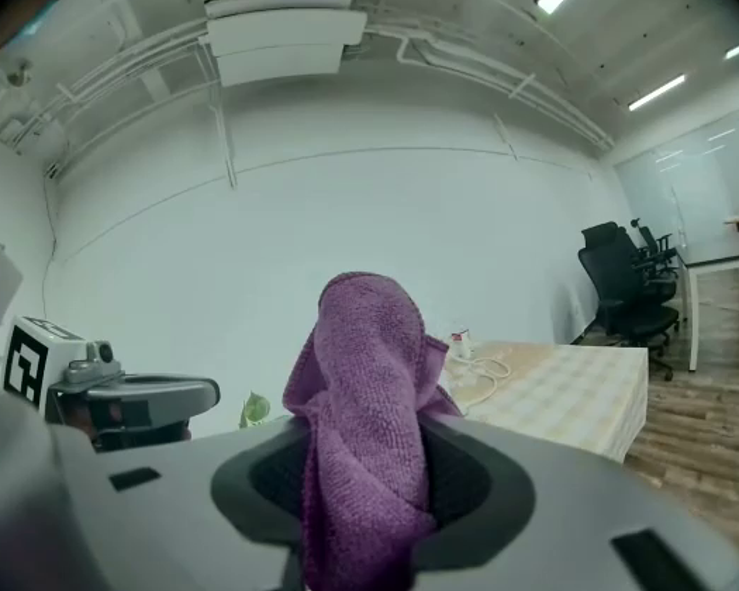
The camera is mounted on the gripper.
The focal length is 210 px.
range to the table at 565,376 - 41.1 centimetres
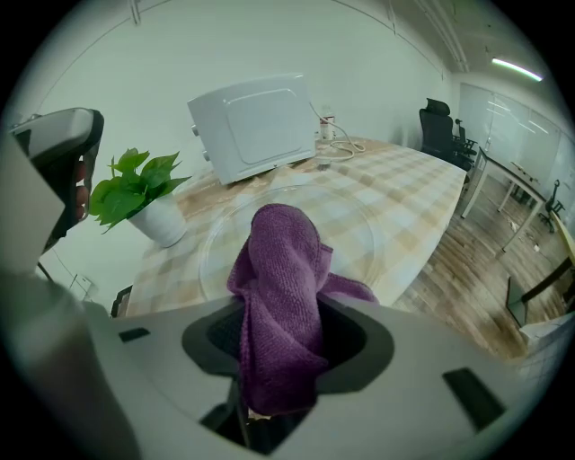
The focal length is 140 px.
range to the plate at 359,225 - 17.7 centimetres
